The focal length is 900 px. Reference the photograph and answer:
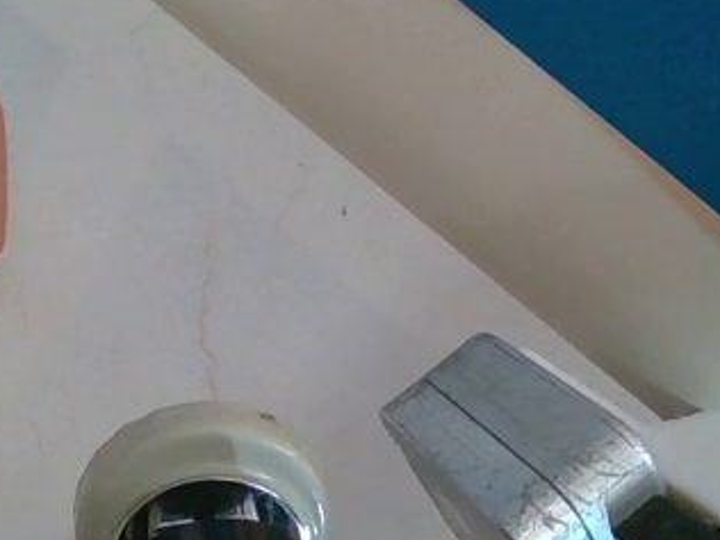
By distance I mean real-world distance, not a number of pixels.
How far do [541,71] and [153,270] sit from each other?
344 mm

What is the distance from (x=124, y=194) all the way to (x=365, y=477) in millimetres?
208

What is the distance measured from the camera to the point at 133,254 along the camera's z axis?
471 mm

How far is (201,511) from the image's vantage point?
11.2cm

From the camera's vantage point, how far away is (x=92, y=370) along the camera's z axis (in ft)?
1.30

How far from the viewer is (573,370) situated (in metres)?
0.66

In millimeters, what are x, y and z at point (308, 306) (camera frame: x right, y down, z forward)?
(-31, 22, 527)

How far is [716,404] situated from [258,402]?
429 millimetres

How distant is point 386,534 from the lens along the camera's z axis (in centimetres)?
42.8

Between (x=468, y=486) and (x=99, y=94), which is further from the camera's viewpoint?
(x=99, y=94)

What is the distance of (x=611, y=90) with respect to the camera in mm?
661

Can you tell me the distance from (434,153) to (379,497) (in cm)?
34.7

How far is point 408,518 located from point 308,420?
71 mm

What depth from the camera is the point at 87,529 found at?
120 millimetres

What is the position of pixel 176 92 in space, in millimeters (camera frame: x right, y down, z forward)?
(-125, -120, 614)

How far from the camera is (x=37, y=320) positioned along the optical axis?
401mm

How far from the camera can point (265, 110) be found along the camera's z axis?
0.67 meters

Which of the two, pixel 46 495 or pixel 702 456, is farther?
pixel 46 495

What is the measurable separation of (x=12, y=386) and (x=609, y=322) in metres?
0.49

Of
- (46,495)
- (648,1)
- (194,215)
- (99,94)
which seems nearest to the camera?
(46,495)

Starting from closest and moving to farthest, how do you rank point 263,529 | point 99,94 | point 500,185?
point 263,529
point 99,94
point 500,185

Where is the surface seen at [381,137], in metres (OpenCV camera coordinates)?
(0.016, -0.104, 0.729)

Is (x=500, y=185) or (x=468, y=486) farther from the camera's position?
(x=500, y=185)
